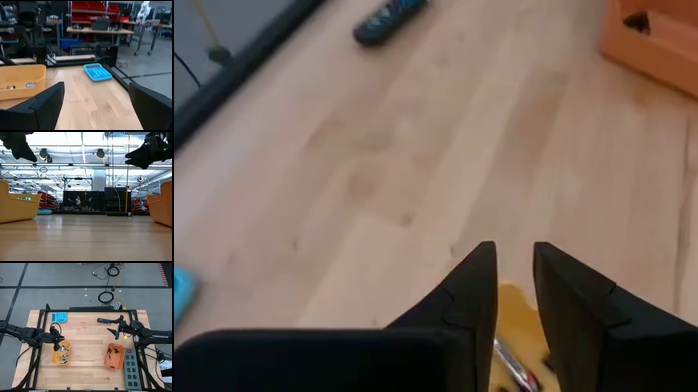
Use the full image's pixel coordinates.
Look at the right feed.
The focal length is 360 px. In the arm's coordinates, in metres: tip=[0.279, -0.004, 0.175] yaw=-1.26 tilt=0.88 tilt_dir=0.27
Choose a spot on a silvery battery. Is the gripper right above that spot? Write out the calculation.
Silvery battery: at (506, 363)
Going straight down, the gripper lands at: (487, 347)
Offset right in the picture ≈ 0.013 m
Offset up in the picture ≈ -0.011 m
Picture right, in the arm's axes = (cos(yaw), sin(yaw)) = (cos(-1.26), sin(-1.26)) = (0.306, -0.952)
Picture up, in the arm's axes = (-sin(yaw), cos(yaw)) = (0.952, 0.306)
Move = offset right * picture right + offset up * picture up = 0.013 * (0.306, -0.952) + (-0.011) * (0.952, 0.306) = (-0.006, -0.016) m
Target = tip + move = (0.279, -0.004) + (-0.006, -0.016) = (0.273, -0.020) m
Distance to move = sqrt((-0.006)^2 + (-0.016)^2) = 0.017 m
Lined up (within 0.02 m)? 0.017 < 0.02, so yes
